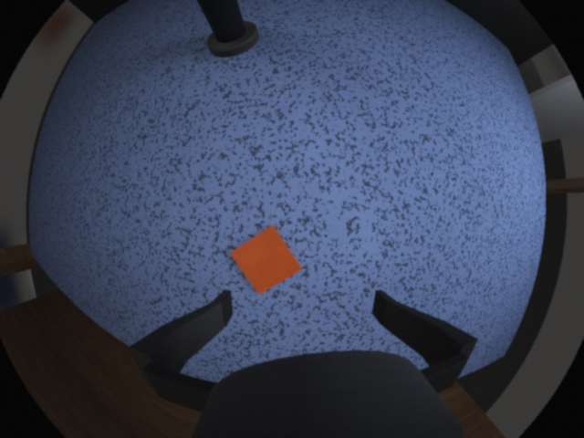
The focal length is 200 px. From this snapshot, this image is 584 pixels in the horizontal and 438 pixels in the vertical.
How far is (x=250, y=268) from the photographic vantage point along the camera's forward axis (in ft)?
0.788

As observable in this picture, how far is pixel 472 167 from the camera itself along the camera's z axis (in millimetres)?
230

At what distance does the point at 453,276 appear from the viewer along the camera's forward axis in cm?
23.9

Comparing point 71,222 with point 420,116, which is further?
point 71,222

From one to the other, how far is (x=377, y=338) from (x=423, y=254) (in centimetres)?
14.9

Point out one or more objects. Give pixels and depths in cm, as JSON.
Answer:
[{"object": "tile", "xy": [265, 260], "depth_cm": 23.9}]

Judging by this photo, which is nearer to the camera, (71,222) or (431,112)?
(431,112)

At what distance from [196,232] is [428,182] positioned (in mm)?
337

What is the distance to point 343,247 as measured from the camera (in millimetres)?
242

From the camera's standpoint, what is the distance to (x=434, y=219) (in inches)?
9.32

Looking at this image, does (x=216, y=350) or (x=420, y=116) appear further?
(x=216, y=350)

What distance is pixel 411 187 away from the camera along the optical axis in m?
0.236

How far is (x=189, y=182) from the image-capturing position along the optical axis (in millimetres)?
243

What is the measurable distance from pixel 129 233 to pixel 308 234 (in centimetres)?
29.5

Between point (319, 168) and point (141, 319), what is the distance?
405 millimetres

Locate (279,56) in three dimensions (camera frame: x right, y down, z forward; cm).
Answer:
(-1.9, -25.4, 23.1)

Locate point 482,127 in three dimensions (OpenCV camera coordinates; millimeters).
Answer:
(378, -182, 225)

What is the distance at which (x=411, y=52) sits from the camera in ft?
0.732
